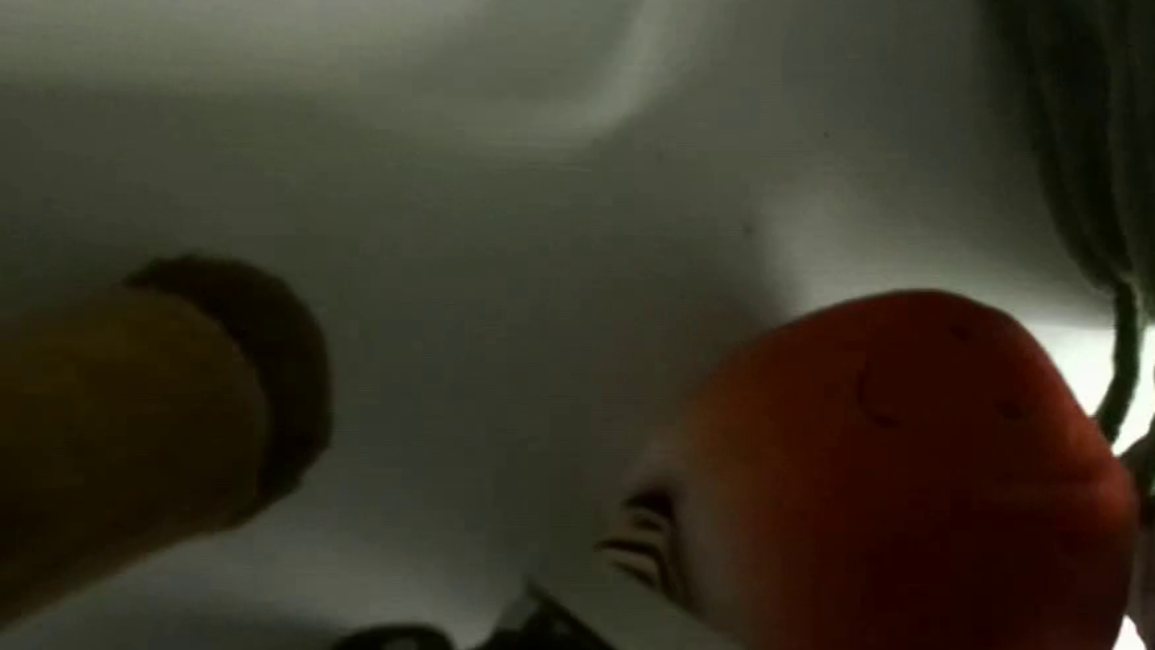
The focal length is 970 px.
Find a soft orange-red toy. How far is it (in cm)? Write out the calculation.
Position in the image: (885, 470)
Opposite edges: (719, 370), (1110, 646)
Size in the image = sqrt((1110 - 719)^2 + (646 - 370)^2) = 479 px
Actual size ≈ 6.9 cm
Depth = focal length * actual size / size in the image = 970 * 6.9 / 479 = 14.0 cm
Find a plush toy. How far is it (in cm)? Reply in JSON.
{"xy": [93, 435], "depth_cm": 9.0}
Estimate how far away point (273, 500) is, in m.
0.123
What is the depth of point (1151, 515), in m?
0.156
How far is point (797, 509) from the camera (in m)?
0.134
